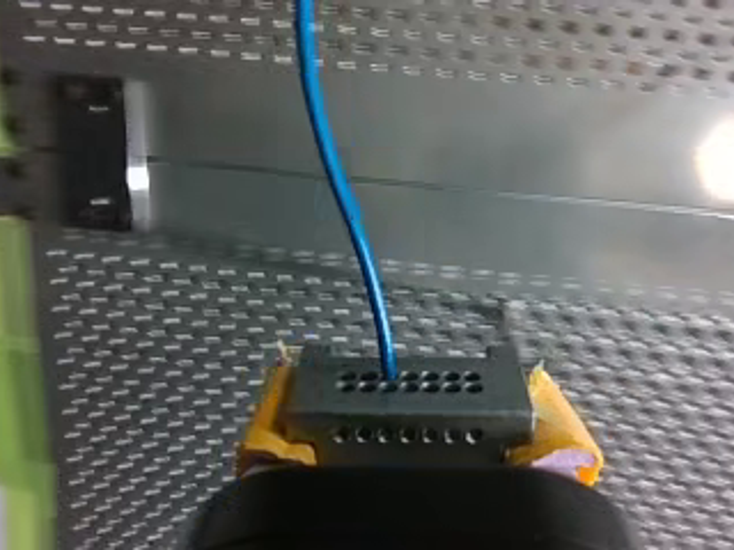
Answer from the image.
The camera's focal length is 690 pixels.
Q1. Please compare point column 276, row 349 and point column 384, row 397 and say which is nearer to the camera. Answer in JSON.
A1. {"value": "point column 384, row 397"}

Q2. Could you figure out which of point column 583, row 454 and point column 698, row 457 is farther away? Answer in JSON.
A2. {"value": "point column 698, row 457"}

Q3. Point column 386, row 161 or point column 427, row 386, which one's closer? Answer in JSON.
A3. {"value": "point column 427, row 386"}

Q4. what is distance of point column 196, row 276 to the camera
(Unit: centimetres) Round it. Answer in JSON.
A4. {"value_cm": 48}

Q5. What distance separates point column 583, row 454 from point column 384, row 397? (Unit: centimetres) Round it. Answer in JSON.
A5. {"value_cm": 3}

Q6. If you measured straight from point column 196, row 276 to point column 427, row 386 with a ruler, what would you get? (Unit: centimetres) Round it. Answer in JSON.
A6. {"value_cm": 38}

